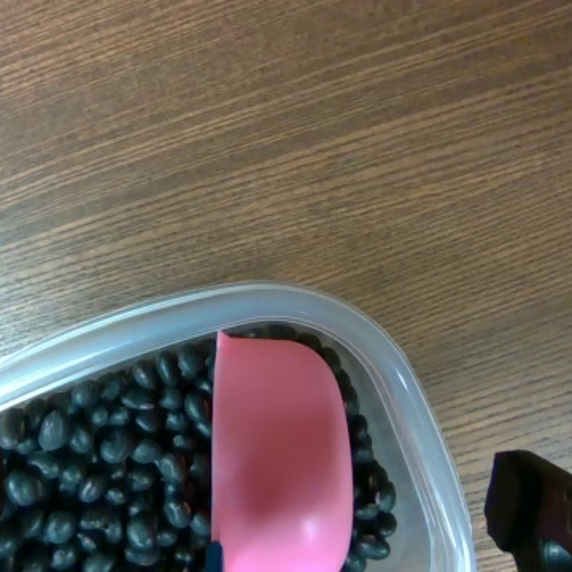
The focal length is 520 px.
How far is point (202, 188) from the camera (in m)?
0.209
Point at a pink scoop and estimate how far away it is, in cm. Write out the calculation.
Pixel: (282, 445)
Edge pixels: (213, 452), (350, 452)
Apparent size = 350 - 213 = 137 px
True size ~ 3.6 cm
Distance from the camera = focal length * true size / apparent size = 520 * 3.6 / 137 = 13.7 cm
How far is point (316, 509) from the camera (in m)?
0.129
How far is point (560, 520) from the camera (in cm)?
7.7
